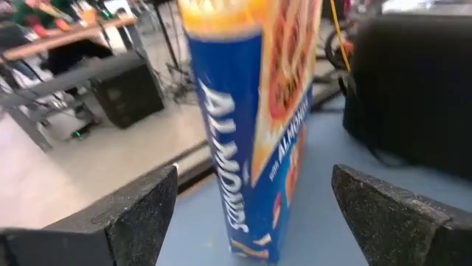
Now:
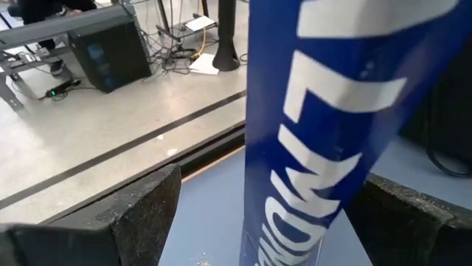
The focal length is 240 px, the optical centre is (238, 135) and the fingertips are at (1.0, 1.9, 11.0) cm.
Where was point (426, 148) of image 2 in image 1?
[367, 144]
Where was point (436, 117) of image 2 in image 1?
[370, 122]
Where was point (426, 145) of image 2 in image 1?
[367, 143]
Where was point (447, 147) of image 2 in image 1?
[384, 145]
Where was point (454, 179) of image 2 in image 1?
[392, 171]
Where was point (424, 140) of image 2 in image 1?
[364, 139]
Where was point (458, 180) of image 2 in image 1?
[394, 172]
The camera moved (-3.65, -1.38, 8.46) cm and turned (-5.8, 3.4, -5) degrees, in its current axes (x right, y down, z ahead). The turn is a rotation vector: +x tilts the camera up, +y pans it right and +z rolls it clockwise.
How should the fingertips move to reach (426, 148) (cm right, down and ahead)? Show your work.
Same point in image 1: (367, 144)
Lens distortion: small
Corrected for the turn = (367, 144) rotated by (5.8, -3.4, 5) degrees = (349, 130)
Parallax in x = 349 - 426 = -77 px
Pixels from centre = 349 - 238 = 111 px
Depth = (focal length * move right - pixels from centre * move ahead) / parallax = (240 * (-3.65) - 111 * 8.46) / (-77) = (-876 - 939.06) / (-77) = -1815.06 / (-77) = 23.6 cm
Right of the camera: about 18.9 cm
Down from the camera: about 1.3 cm
Offset = (right, down, depth) - fingertips = (18.9, 1.3, 23.6) - (1.0, 1.9, 11.0) = (17.9, -0.6, 12.6) cm
Is that point where the fingertips would close? no
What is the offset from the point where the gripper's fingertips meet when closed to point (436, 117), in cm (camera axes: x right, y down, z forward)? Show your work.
Same point in image 1: (370, 122)
Lens distortion: small
Corrected for the turn = (370, 122) rotated by (5.8, -3.4, 5) degrees = (355, 109)
Parallax in x = 355 - 436 = -81 px
Pixels from centre = 355 - 238 = 117 px
Depth = (focal length * move right - pixels from centre * move ahead) / parallax = (240 * (-3.65) - 117 * 8.46) / (-81) = (-876 - 989.82) / (-81) = -1865.82 / (-81) = 23.0 cm
Right of the camera: about 19.3 cm
Down from the camera: about -1.8 cm
Offset = (right, down, depth) - fingertips = (19.3, -1.8, 23.0) - (1.0, 1.9, 11.0) = (18.3, -3.7, 12.0) cm
Is that point where the fingertips would close? no
